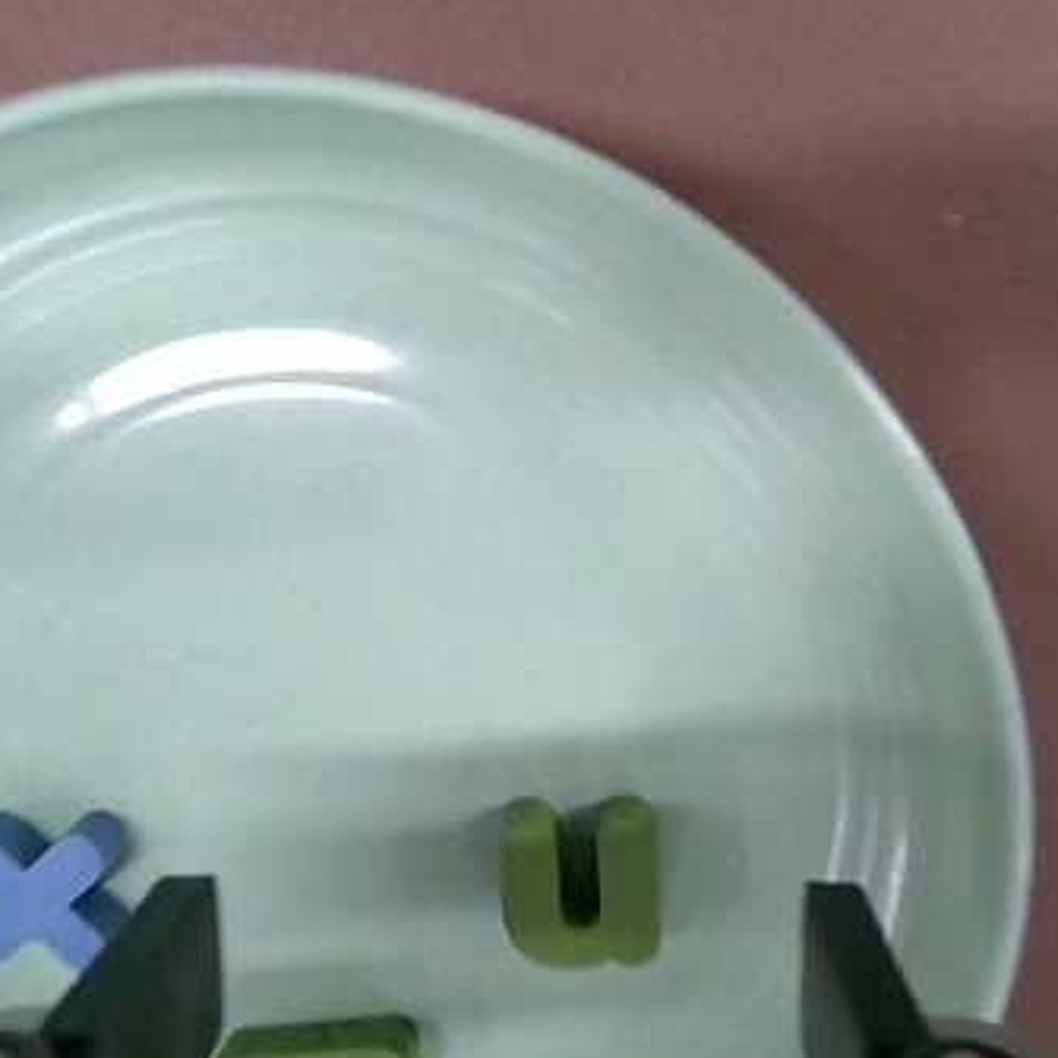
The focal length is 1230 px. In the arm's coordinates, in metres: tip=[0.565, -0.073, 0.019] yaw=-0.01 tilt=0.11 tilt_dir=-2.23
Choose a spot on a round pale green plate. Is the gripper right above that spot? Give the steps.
Round pale green plate: at (292, 468)
Where the gripper would land: (520, 915)
Offset right in the picture ≈ -0.033 m
Offset up in the picture ≈ 0.066 m
Picture right, in the arm's axes = (cos(yaw), sin(yaw)) = (cos(-0.01), sin(-0.01)) = (1.000, -0.010)
Picture up, in the arm's axes = (-sin(yaw), cos(yaw)) = (0.010, 1.000)
Move = offset right × picture right + offset up × picture up = -0.033 × (1.000, -0.010) + 0.066 × (0.010, 1.000) = (-0.032, 0.066) m
Target = tip + move = (0.565, -0.073) + (-0.032, 0.066) = (0.533, -0.007) m
Distance to move = √((-0.032)² + 0.066²) = 0.073 m
Lined up (within 0.02 m)? 0.073 ≥ 0.02, so no
